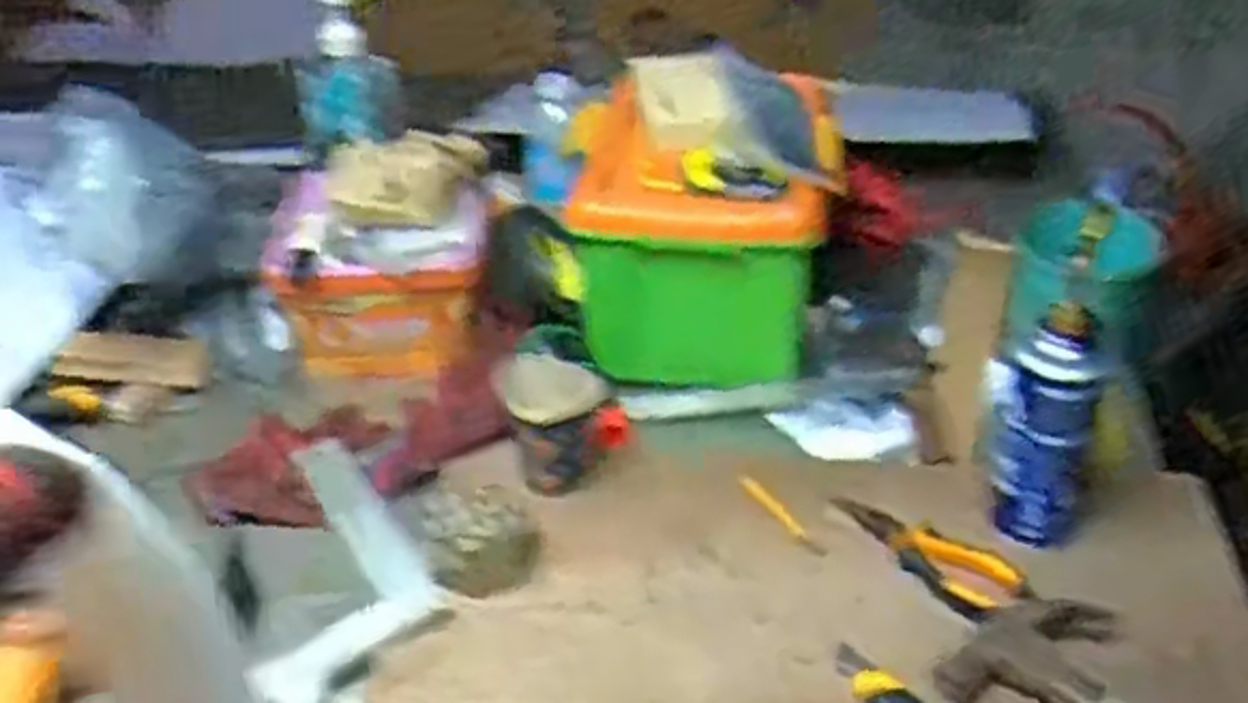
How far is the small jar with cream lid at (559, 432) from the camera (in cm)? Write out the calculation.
Endpoints: (552, 354), (552, 496)
Real span ~ 11.3 cm
Span in the image = 496 - 354 = 142 px
Focal length ~ 1270 px
Depth = focal length * real span / span in the image = 1270 * 11.3 / 142 = 101.1 cm
